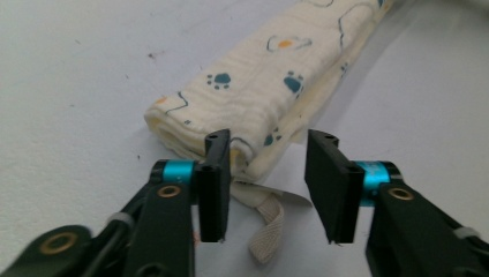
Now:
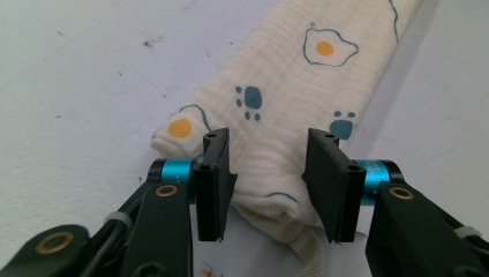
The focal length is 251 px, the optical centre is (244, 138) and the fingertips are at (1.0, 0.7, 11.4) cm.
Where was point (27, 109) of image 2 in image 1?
[44, 98]
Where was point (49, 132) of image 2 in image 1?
[63, 117]
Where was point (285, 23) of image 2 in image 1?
[257, 40]
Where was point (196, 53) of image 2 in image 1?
[191, 66]
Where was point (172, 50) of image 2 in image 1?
[172, 62]
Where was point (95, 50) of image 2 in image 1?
[107, 57]
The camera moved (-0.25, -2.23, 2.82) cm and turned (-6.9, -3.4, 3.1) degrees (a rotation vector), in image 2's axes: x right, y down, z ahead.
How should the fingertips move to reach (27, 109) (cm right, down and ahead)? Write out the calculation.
Same point in image 1: (44, 98)
Lens distortion: small
With the camera's turn undone = (44, 98) rotated by (6.9, 3.4, -3.1) degrees = (60, 79)
Shift in x = 60 − 27 = 33 px
Pixels from centre = 60 − 244 = -184 px
Depth = (focal length × move right − pixels from centre × move ahead) / shift = (251 × (-0.25) − (-184) × 2.82) / 33 = (-62.75 − (-518.88)) / 33 = 456.13 / 33 = 13.8 cm
Right of the camera ≈ -12.1 cm
Down from the camera ≈ -1.6 cm
Offset = (right, down, depth) − fingertips = (-12.1, -1.6, 13.8) − (1.0, 0.7, 11.4) = (-13.1, -2.3, 2.4) cm
Between the fingers? no
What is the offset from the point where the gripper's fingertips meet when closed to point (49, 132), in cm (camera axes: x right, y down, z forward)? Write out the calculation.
Same point in image 1: (63, 117)
Lens distortion: small
With the camera's turn undone = (63, 117) rotated by (6.9, 3.4, -3.1) degrees = (81, 97)
Shift in y = 97 − 132 = -35 px
Pixels from centre = 97 − 138 = -41 px
Depth = (focal length × move down − pixels from centre × move ahead) / shift = (251 × (-2.23) − (-41) × 2.82) / (-35) = (-559.73 − (-115.62)) / (-35) = -444.11 / (-35) = 12.7 cm
Right of the camera = (x − centre x) × depth / focal length = (49 − 244) × 12.7 / 251 = -9.9 cm
Down from the camera = (y − centre y) × depth / focal length = (132 − 138) × 12.7 / 251 = -0.3 cm
Offset = (right, down, depth) − fingertips = (-9.9, -0.3, 12.7) − (1.0, 0.7, 11.4) = (-10.9, -1.0, 1.3) cm
Between the fingers? no
